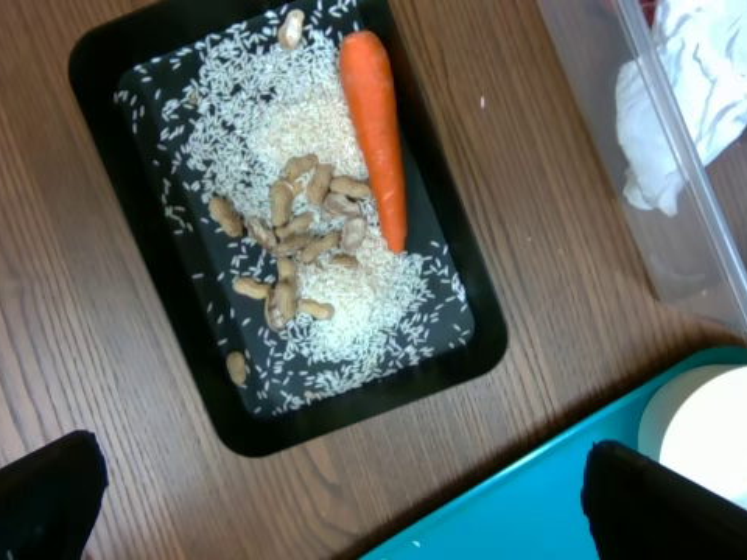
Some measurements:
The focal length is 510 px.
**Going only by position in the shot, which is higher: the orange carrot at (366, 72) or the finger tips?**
The orange carrot at (366, 72).

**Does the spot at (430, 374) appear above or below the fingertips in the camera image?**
Above.

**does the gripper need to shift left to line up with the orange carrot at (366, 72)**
No.

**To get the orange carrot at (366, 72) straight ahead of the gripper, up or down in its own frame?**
up

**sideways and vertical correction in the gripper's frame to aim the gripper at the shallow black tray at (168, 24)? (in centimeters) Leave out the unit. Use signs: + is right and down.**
(-10.7, -7.8)

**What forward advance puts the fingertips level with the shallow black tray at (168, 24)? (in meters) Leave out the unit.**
0.270

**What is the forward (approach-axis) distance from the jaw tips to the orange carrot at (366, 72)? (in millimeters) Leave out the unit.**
248

